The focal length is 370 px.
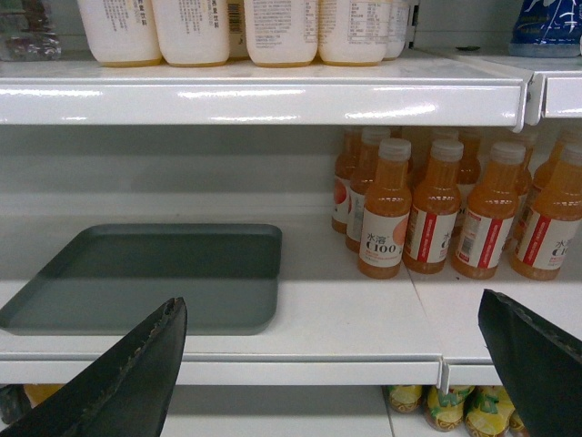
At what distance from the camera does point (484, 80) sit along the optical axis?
0.854 feet

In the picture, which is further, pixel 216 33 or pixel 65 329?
pixel 65 329

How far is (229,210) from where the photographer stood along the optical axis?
0.680 meters

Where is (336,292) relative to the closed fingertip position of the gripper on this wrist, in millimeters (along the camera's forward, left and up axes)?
(398, -45, -70)

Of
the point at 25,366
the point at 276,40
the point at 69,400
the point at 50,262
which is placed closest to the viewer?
the point at 69,400

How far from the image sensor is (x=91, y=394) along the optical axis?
6.5cm

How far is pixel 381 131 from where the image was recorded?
515mm

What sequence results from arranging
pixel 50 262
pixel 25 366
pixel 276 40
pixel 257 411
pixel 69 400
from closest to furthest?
pixel 69 400, pixel 276 40, pixel 25 366, pixel 50 262, pixel 257 411

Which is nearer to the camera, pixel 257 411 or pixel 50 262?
pixel 50 262

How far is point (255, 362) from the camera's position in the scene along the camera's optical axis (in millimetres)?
405

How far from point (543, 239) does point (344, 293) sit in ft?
0.930

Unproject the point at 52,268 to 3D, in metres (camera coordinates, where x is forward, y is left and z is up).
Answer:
(0.539, 0.366, -0.064)

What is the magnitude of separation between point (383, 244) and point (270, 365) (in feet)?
0.738

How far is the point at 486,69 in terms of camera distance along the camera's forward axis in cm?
30.7

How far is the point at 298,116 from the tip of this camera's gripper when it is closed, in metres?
0.198

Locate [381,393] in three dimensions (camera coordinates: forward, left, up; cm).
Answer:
(68.3, -15.8, -31.9)

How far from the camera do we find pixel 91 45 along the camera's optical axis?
32.1 centimetres

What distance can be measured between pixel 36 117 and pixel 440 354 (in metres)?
0.440

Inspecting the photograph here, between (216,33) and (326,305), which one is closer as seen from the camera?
(216,33)

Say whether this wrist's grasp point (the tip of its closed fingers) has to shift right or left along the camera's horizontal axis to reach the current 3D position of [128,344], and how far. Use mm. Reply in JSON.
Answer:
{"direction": "left", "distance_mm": 46}

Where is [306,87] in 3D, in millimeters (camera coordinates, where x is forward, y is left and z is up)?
(262, -6, 99)

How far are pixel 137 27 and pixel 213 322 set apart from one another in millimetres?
320

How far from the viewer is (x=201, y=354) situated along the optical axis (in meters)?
0.403

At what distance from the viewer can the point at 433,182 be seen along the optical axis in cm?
48.2

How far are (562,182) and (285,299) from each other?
1.275 ft

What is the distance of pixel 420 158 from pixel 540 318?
17.56 inches

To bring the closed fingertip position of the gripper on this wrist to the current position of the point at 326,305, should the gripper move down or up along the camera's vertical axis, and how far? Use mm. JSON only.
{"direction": "down", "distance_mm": 82}
